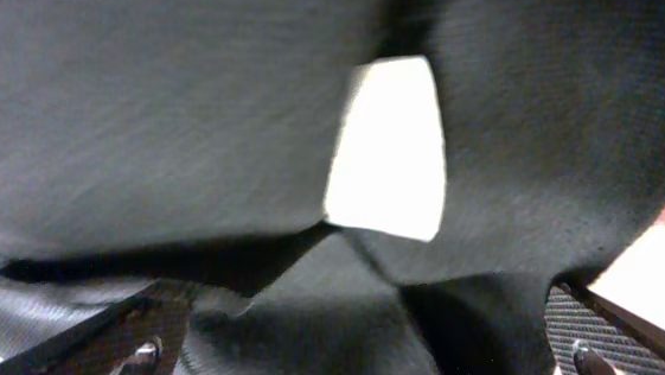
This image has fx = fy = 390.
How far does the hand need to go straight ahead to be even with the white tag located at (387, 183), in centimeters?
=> 1.7 cm
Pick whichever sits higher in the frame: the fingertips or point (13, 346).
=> the fingertips
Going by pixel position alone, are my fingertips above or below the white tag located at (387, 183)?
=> below
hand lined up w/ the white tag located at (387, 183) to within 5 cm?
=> yes
